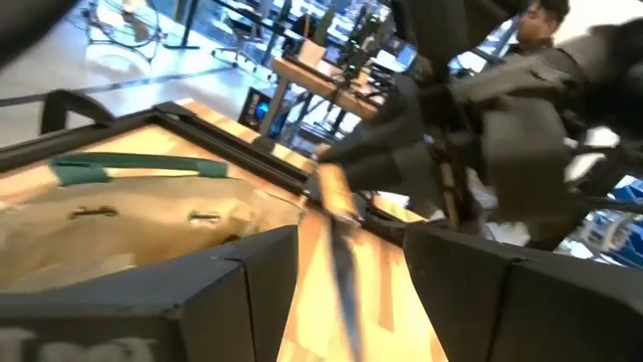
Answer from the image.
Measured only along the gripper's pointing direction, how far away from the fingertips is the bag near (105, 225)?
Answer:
10.0 centimeters.
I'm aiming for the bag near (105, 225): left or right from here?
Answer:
Left.
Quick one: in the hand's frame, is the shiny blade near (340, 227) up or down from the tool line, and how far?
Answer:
2.8 centimeters down.
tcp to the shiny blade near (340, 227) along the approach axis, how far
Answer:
6.2 centimeters.
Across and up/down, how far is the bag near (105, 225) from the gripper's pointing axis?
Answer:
15.9 centimeters left, 4.6 centimeters down.
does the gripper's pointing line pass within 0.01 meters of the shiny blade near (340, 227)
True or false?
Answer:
False.
